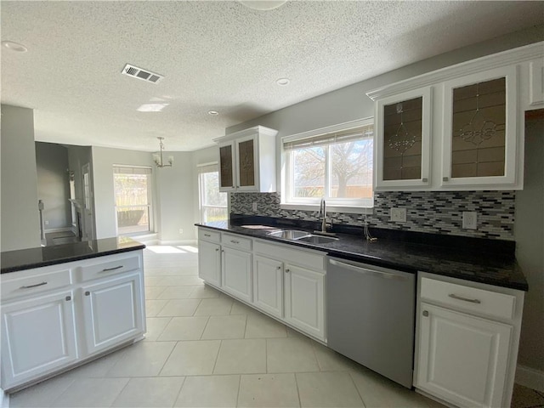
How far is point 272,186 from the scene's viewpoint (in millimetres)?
3135

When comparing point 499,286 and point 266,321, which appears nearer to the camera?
point 499,286

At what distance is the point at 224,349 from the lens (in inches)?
78.3

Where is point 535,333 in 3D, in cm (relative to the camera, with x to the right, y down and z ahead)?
(185, 91, 159)

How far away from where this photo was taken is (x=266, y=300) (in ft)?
7.81

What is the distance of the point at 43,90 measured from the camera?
2350 millimetres

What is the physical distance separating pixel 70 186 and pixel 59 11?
24.4ft

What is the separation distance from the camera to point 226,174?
356 centimetres

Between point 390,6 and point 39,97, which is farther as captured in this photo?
point 39,97

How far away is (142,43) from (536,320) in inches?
135

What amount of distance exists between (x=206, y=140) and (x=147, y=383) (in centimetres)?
429

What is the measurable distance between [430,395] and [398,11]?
2421 mm

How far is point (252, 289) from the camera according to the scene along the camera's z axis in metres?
2.52

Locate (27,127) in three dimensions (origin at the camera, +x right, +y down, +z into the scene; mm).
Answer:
(-3051, -950, 2834)

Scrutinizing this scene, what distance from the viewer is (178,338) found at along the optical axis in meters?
2.15

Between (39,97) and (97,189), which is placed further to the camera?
(97,189)

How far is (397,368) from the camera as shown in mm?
1503

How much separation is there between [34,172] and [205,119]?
2244mm

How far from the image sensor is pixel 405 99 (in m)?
1.75

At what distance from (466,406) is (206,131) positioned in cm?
445

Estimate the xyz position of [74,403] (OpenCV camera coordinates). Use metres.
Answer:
(-1.29, 1.30, 1.49)

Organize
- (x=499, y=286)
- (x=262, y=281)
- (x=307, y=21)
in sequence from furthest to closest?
1. (x=262, y=281)
2. (x=307, y=21)
3. (x=499, y=286)

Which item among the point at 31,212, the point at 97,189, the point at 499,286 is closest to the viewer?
the point at 499,286
